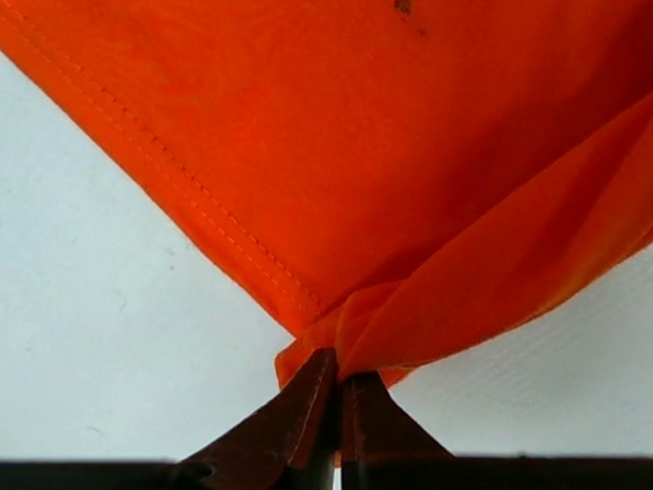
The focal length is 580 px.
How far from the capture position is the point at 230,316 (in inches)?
7.72

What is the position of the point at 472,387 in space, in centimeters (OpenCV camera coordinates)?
(4.6, 4.5, 17.7)

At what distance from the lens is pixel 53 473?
33mm

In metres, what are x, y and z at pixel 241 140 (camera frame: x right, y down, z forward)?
(-0.024, -0.029, 0.167)

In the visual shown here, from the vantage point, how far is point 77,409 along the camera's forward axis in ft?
0.79

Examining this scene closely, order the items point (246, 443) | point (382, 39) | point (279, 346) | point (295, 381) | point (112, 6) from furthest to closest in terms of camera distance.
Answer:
point (279, 346)
point (112, 6)
point (382, 39)
point (295, 381)
point (246, 443)

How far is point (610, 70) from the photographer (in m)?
0.13

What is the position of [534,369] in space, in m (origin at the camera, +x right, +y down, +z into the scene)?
(0.063, 0.038, 0.168)

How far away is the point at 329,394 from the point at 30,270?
0.483 feet

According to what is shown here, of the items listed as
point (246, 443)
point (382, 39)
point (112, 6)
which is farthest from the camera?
point (112, 6)

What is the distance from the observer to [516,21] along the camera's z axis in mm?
132

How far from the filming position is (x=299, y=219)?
0.17 metres

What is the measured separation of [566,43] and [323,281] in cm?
8.9

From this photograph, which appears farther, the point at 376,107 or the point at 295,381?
the point at 376,107

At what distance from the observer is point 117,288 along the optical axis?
207mm

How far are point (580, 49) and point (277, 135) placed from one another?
7.9 centimetres

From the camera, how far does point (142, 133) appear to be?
176 millimetres

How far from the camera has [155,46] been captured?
165 millimetres

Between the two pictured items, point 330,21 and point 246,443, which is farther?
point 330,21

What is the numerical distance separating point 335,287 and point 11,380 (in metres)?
0.16

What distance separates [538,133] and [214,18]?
0.09m

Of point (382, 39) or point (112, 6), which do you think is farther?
point (112, 6)

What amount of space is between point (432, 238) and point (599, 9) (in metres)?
0.07
